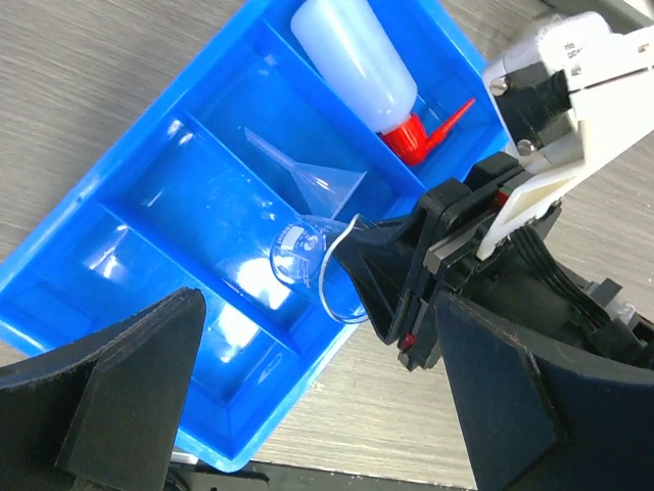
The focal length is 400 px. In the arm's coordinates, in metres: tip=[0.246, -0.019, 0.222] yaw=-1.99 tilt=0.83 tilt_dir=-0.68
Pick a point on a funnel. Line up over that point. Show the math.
Funnel: pixel (325, 188)
Going straight down, the gripper lands at: (256, 249)
Error right in the image ≈ 0.052 m
Error up in the image ≈ 0.051 m
Image right, in the arm's axes = (cos(yaw), sin(yaw)) = (cos(-1.99), sin(-1.99)) = (-0.407, -0.913)
Image up, in the arm's axes = (-sin(yaw), cos(yaw)) = (0.913, -0.407)
Move = error right × image right + error up × image up = 0.052 × (-0.407, -0.913) + 0.051 × (0.913, -0.407) = (0.025, -0.068) m
Goal = tip + move = (0.246, -0.019) + (0.025, -0.068) = (0.271, -0.087) m
Distance to move = √(0.025² + (-0.068)²) = 0.072 m
Lined up already (within 0.02 m)? 0.072 ≥ 0.02, so no
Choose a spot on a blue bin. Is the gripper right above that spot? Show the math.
Blue bin: pixel (185, 205)
Going straight down, the gripper lands at: (256, 249)
Error right in the image ≈ -0.057 m
Error up in the image ≈ 0.037 m
Image right, in the arm's axes = (cos(yaw), sin(yaw)) = (cos(-1.99), sin(-1.99)) = (-0.407, -0.913)
Image up, in the arm's axes = (-sin(yaw), cos(yaw)) = (0.913, -0.407)
Move = error right × image right + error up × image up = -0.057 × (-0.407, -0.913) + 0.037 × (0.913, -0.407) = (0.057, 0.037) m
Goal = tip + move = (0.246, -0.019) + (0.057, 0.037) = (0.303, 0.018) m
Distance to move = √(0.057² + 0.037²) = 0.068 m
Lined up (within 0.02 m)? 0.068 ≥ 0.02, so no
